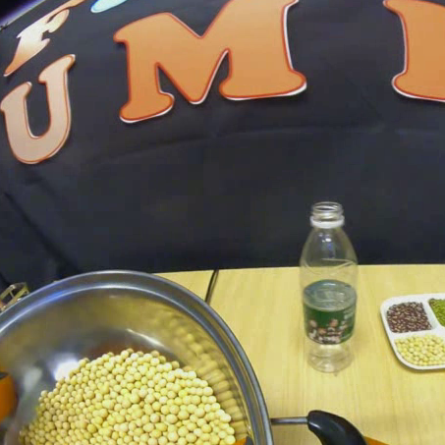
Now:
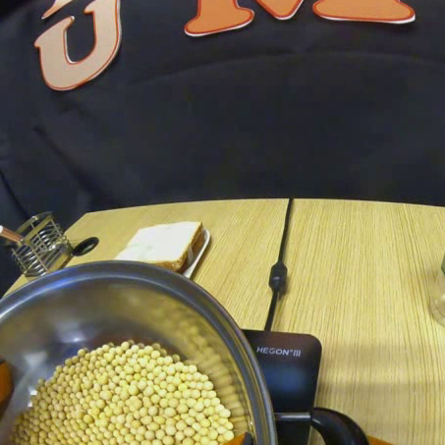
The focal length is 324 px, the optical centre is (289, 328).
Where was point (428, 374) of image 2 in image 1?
[296, 409]
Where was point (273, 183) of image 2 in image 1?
[203, 256]
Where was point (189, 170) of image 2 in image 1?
[135, 245]
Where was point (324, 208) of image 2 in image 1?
[242, 277]
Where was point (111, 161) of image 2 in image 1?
[72, 236]
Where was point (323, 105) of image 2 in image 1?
[237, 185]
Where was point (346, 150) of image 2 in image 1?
[260, 223]
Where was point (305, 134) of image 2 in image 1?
[224, 211]
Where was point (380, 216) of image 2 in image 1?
[284, 280]
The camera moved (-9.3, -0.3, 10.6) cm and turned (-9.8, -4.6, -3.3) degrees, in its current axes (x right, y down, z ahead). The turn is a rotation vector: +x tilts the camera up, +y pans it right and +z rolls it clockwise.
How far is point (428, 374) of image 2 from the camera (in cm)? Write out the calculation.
In image 1: (296, 409)
Lens distortion: too large to triangulate
Depth by eye ≈ 27.5 cm
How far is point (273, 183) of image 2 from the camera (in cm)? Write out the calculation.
In image 1: (203, 256)
Lens distortion: too large to triangulate
Depth by eye ≈ 55.4 cm
